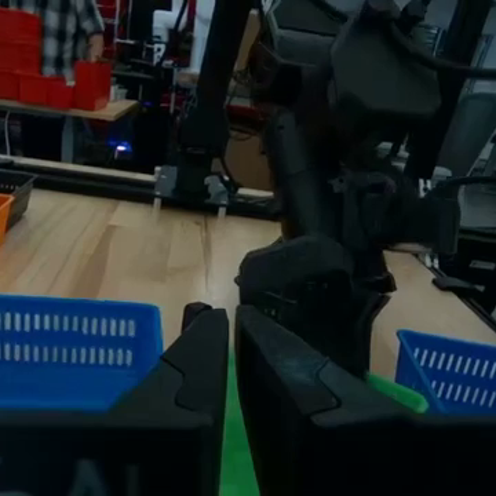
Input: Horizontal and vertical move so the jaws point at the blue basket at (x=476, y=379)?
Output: 0.224 metres to the right; 0.172 metres down.
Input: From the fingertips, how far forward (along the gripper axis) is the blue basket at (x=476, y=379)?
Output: ~0.217 metres.
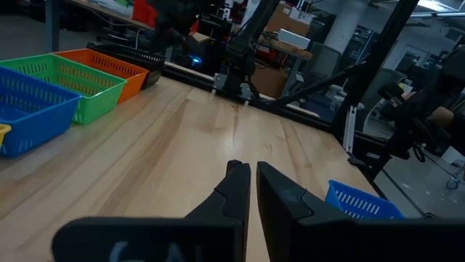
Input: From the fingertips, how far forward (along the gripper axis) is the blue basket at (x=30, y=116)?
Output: ~0.166 metres.
